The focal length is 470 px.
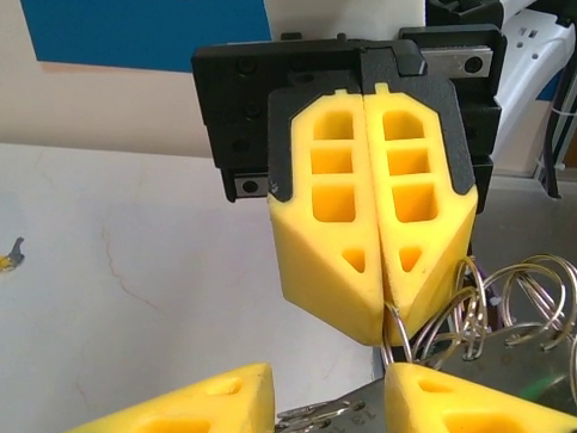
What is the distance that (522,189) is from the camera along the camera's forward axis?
70.0 cm

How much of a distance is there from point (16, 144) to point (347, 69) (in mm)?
769

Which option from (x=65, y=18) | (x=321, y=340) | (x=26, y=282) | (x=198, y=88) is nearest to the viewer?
(x=198, y=88)

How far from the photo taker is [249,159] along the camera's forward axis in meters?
0.168

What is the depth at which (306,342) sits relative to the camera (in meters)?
0.465

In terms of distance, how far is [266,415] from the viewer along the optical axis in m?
0.086

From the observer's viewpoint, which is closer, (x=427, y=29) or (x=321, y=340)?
(x=427, y=29)

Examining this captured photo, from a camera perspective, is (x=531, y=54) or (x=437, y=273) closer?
(x=437, y=273)

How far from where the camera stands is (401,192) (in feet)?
0.370

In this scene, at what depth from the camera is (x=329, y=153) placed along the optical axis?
0.394 ft

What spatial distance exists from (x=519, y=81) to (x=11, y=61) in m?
0.701

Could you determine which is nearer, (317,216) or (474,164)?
(317,216)

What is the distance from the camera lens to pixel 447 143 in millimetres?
117

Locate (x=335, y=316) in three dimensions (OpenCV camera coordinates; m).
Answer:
(0.011, 0.024, 0.113)

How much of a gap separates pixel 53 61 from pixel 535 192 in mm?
751

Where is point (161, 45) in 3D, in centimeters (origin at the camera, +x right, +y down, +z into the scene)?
(-18.0, -24.4, 68.2)

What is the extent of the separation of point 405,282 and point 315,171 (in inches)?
1.50

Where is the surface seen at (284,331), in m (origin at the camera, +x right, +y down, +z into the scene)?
(-0.003, 0.116, 0.478)

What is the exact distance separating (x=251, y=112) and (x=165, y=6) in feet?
1.891

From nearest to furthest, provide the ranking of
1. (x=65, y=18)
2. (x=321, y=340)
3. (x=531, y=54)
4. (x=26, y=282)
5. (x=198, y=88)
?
1. (x=198, y=88)
2. (x=531, y=54)
3. (x=321, y=340)
4. (x=26, y=282)
5. (x=65, y=18)

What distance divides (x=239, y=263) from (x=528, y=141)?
48.6 centimetres

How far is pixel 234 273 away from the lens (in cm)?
54.3

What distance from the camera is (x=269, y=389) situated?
8.8 centimetres
